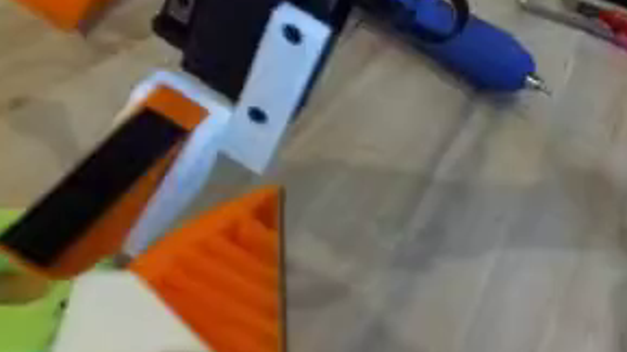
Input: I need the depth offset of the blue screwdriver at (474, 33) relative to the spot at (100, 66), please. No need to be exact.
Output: The blue screwdriver at (474, 33) is 0.11 m farther back.
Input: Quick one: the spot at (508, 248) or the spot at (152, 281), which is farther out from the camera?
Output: The spot at (508, 248) is deeper.
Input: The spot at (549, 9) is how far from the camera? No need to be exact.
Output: Approximately 0.84 m.
